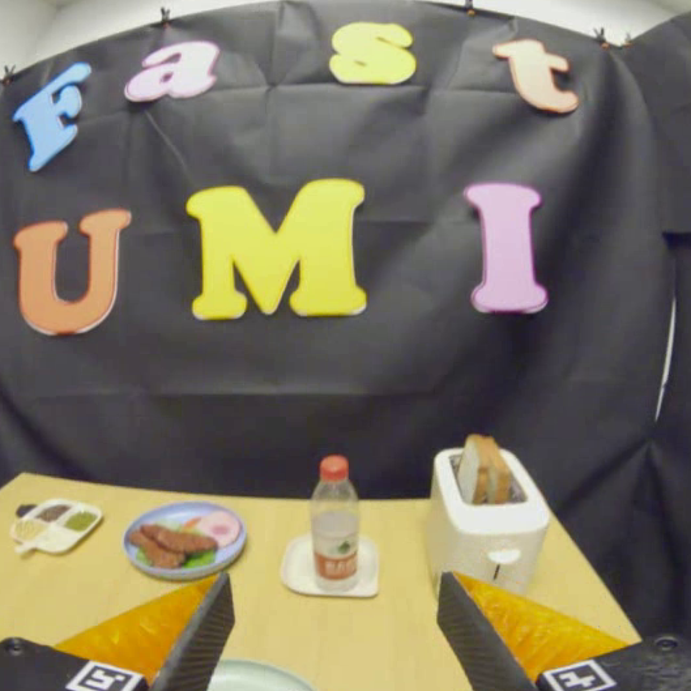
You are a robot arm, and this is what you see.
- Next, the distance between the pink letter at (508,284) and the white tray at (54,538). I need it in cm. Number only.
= 97.8
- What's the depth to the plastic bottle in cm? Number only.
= 45.7
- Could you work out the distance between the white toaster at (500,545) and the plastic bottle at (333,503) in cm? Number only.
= 19.6
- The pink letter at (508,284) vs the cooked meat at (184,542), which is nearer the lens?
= cooked meat
